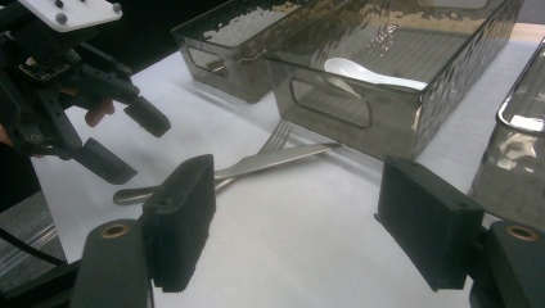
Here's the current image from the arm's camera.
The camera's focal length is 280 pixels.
Checking: how far is the point at (113, 202) from my camera right now?
A) 276 mm B) 156 mm
A) 276 mm
Along the viewing direction, how far away is the point at (279, 78)?
A) 392 mm B) 189 mm C) 272 mm
C) 272 mm
Checking: how far is the point at (63, 71) from my camera right now?
A) 213 mm B) 147 mm C) 307 mm
A) 213 mm
